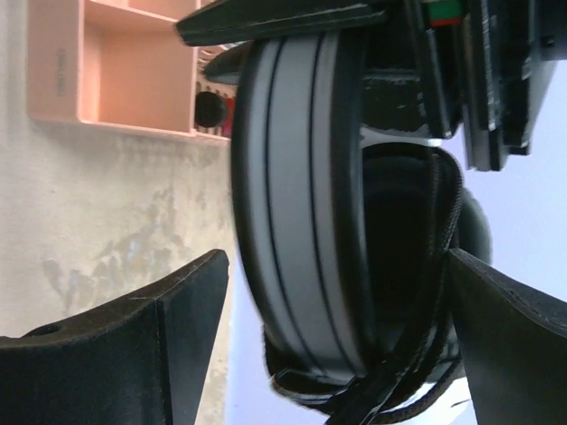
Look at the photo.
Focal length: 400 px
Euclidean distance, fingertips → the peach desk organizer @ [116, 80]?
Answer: 282 mm
